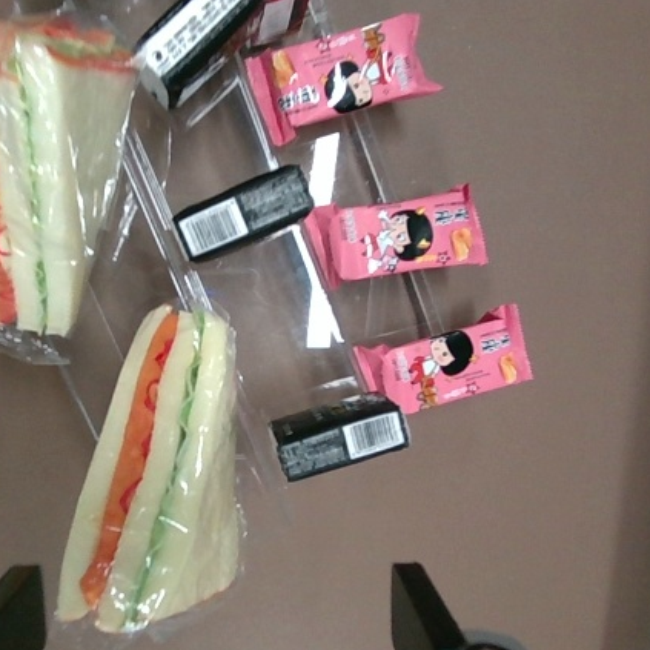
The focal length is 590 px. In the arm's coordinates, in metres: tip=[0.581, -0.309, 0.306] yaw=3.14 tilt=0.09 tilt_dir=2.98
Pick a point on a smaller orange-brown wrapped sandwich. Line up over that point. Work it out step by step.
Smaller orange-brown wrapped sandwich: at (25, 172)
Spot straight below the gripper: (218, 456)
Error right in the image ≈ -0.066 m
Error up in the image ≈ 0.116 m
Image right, in the arm's axes = (cos(yaw), sin(yaw)) = (cos(3.14), sin(3.14)) = (-1.000, 0.002)
Image up, in the arm's axes = (-sin(yaw), cos(yaw)) = (-0.002, -1.000)
Move = error right · image right + error up · image up = -0.066 · (-1.000, 0.002) + 0.116 · (-0.002, -1.000) = (0.066, -0.116) m
New position = tip + move = (0.581, -0.309) + (0.066, -0.116) = (0.647, -0.425) m
Distance to move = √(0.066² + (-0.116)²) = 0.133 m
Lined up before moving (within 0.02 m)? 0.133 ≥ 0.02, so no
